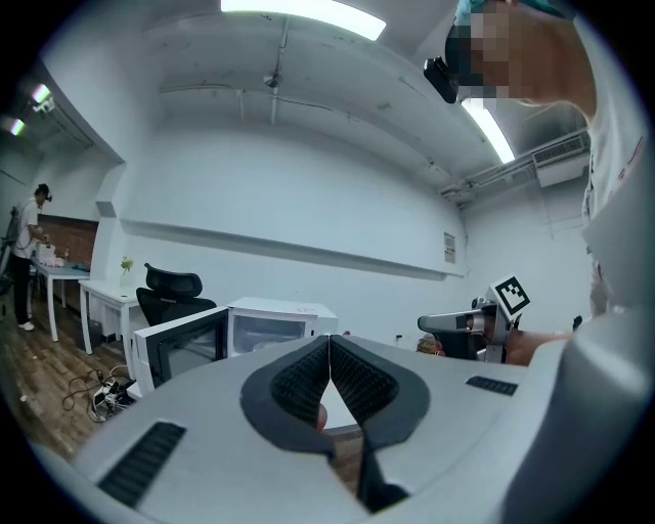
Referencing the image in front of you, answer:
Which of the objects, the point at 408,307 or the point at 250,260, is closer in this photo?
the point at 250,260

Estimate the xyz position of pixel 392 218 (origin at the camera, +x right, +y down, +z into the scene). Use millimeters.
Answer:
(914, -602, 2030)

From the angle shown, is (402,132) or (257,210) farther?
(402,132)

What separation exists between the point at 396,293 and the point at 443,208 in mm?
2006

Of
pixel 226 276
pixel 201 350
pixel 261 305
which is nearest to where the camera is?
pixel 201 350

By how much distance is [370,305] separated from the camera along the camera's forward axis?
1983 mm

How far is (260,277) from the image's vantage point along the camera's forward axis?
1587mm

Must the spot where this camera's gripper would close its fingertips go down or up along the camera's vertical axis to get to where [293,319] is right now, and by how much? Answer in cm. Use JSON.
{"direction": "down", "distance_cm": 17.0}

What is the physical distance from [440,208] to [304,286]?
2.85m

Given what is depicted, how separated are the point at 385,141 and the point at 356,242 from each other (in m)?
1.57

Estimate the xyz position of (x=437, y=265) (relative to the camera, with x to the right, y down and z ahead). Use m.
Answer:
(1.854, 0.070, 2.280)

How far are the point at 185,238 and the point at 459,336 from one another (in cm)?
214.2

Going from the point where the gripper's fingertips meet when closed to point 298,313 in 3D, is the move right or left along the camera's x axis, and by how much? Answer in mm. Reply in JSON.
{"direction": "left", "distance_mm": 118}

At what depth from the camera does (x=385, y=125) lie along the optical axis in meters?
1.64

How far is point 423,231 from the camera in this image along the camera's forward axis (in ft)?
7.31

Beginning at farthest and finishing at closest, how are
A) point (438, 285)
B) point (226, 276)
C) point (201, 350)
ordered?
point (438, 285) → point (226, 276) → point (201, 350)

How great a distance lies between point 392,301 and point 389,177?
73.50 inches

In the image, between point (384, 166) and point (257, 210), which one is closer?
point (257, 210)

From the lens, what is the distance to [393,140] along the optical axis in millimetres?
1733

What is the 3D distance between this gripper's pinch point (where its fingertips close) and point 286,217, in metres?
1.61

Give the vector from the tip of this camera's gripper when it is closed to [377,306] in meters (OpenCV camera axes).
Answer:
(0.674, 0.563, 1.901)

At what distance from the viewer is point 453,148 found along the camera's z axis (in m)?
1.71

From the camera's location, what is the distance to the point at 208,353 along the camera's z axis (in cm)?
37.4

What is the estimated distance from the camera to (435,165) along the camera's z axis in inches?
72.21

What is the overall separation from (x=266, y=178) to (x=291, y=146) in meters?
0.58

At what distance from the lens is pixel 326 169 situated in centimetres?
178.0

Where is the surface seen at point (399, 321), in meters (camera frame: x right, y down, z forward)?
(1.089, 0.911, 2.116)
